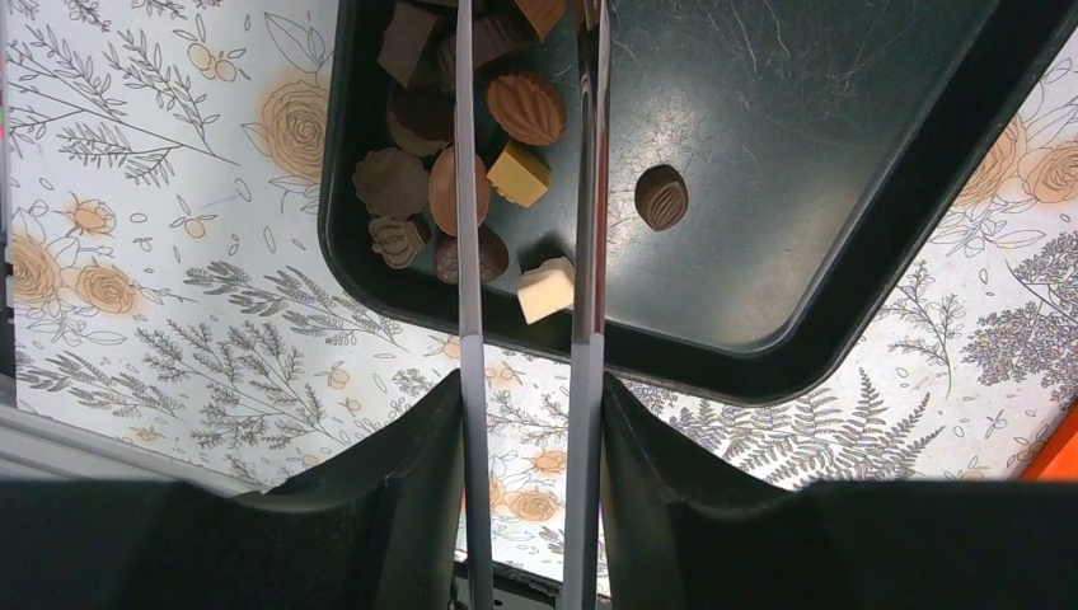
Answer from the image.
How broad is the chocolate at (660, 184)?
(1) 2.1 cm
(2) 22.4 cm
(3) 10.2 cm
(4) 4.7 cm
(1) 2.1 cm
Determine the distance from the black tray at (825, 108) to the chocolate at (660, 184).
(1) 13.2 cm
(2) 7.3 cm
(2) 7.3 cm
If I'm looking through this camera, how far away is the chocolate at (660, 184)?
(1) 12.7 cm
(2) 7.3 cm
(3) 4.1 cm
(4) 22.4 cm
(4) 22.4 cm
